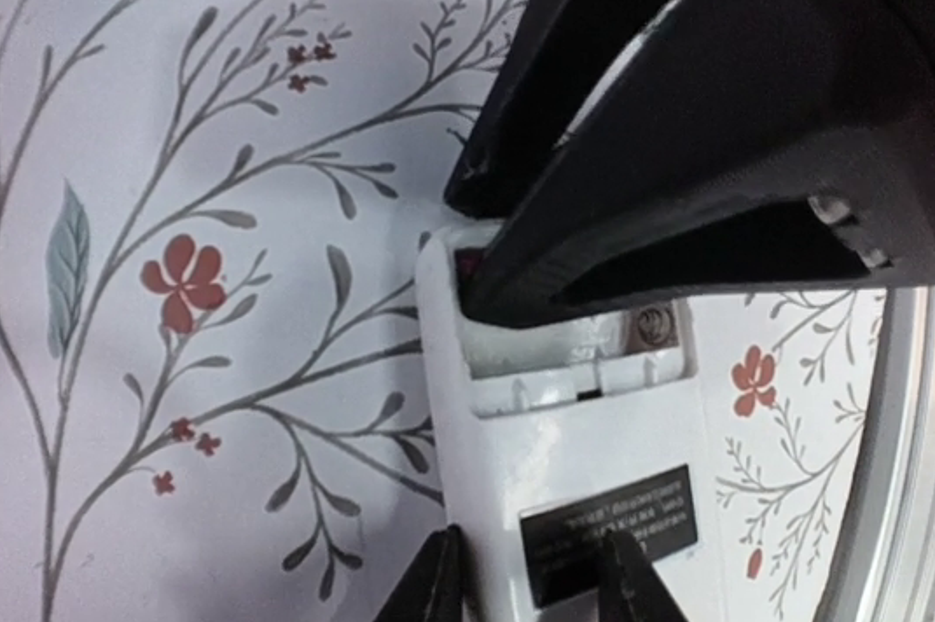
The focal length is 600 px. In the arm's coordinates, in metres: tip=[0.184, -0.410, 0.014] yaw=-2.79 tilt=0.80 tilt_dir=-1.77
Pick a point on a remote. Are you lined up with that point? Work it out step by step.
Remote: pixel (553, 448)
Going straight down, the gripper lands at: (531, 555)
Gap right in the image ≈ 0.002 m
Gap up in the image ≈ 0.020 m
Image right, in the arm's axes = (cos(yaw), sin(yaw)) = (cos(-2.79), sin(-2.79)) = (-0.939, -0.344)
Image up, in the arm's axes = (-sin(yaw), cos(yaw)) = (0.344, -0.939)
Move = gap right × image right + gap up × image up = 0.002 × (-0.939, -0.344) + 0.020 × (0.344, -0.939) = (0.005, -0.019) m
Target = tip + move = (0.184, -0.410) + (0.005, -0.019) = (0.189, -0.429) m
Distance to move = √(0.005² + (-0.019)²) = 0.01965 m
Lined up (within 0.02 m)? 0.01965 < 0.02, so yes
